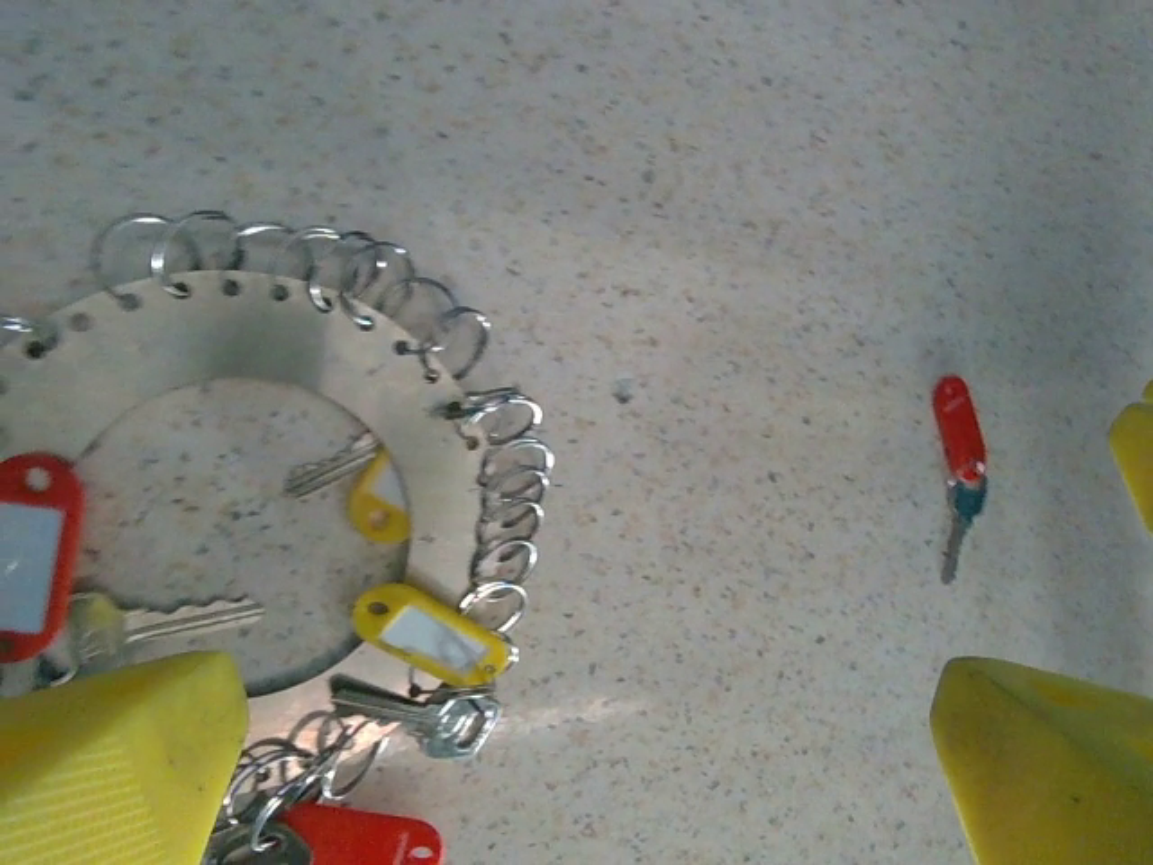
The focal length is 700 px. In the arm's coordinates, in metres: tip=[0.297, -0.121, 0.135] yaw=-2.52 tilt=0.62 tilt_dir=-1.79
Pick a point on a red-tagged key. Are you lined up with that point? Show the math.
Red-tagged key: pixel (42, 494)
Going straight down, the gripper lands at: (389, 522)
Offset right in the image ~ -0.082 m
Offset up in the image ~ 0.014 m
Image right, in the arm's axes = (cos(yaw), sin(yaw)) = (cos(-2.52), sin(-2.52)) = (-0.813, -0.582)
Image up, in the arm's axes = (-sin(yaw), cos(yaw)) = (0.582, -0.813)
Move = offset right * image right + offset up * image up = -0.082 * (-0.813, -0.582) + 0.014 * (0.582, -0.813) = (0.075, 0.036) m
Target = tip + move = (0.297, -0.121) + (0.075, 0.036) = (0.372, -0.085) m
Distance to move = sqrt(0.075**2 + 0.036**2) = 0.083 m
Lined up (within 0.02 m)? 0.083 >= 0.02, so no
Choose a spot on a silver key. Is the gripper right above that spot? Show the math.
Silver key: pixel (451, 725)
Going straight down, the gripper lands at: (389, 522)
Offset right in the image ~ 0.018 m
Offset up in the image ~ -0.066 m
Image right, in the arm's axes = (cos(yaw), sin(yaw)) = (cos(-2.52), sin(-2.52)) = (-0.813, -0.582)
Image up, in the arm's axes = (-sin(yaw), cos(yaw)) = (0.582, -0.813)
Move = offset right * image right + offset up * image up = 0.018 * (-0.813, -0.582) + (-0.066) * (0.582, -0.813) = (-0.053, 0.043) m
Target = tip + move = (0.297, -0.121) + (-0.053, 0.043) = (0.244, -0.078) m
Distance to move = sqrt((-0.053)**2 + 0.043**2) = 0.068 m
Lined up (within 0.02 m)? 0.068 >= 0.02, so no
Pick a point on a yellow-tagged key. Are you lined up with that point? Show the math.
Yellow-tagged key: pixel (399, 617)
Going straight down, the gripper lands at: (389, 522)
Offset right in the image ~ 0.000 m
Offset up in the image ~ -0.024 m
Image right, in the arm's axes = (cos(yaw), sin(yaw)) = (cos(-2.52), sin(-2.52)) = (-0.813, -0.582)
Image up, in the arm's axes = (-sin(yaw), cos(yaw)) = (0.582, -0.813)
Move = offset right * image right + offset up * image up = 0.000 * (-0.813, -0.582) + (-0.024) * (0.582, -0.813) = (-0.014, 0.020) m
Target = tip + move = (0.297, -0.121) + (-0.014, 0.020) = (0.283, -0.101) m
Distance to move = sqrt((-0.014)**2 + 0.020**2) = 0.024 m
Lined up (within 0.02 m)? 0.024 >= 0.02, so no
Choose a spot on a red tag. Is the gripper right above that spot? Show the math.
Red tag: pixel (346, 837)
Going straight down, the gripper lands at: (389, 522)
Offset right in the image ~ -0.016 m
Offset up in the image ~ -0.087 m
Image right, in the arm's axes = (cos(yaw), sin(yaw)) = (cos(-2.52), sin(-2.52)) = (-0.813, -0.582)
Image up, in the arm's axes = (-sin(yaw), cos(yaw)) = (0.582, -0.813)
Move = offset right * image right + offset up * image up = -0.016 * (-0.813, -0.582) + (-0.087) * (0.582, -0.813) = (-0.038, 0.080) m
Target = tip + move = (0.297, -0.121) + (-0.038, 0.080) = (0.259, -0.041) m
Distance to move = sqrt((-0.038)**2 + 0.080**2) = 0.089 m
Lined up (within 0.02 m)? 0.089 >= 0.02, so no
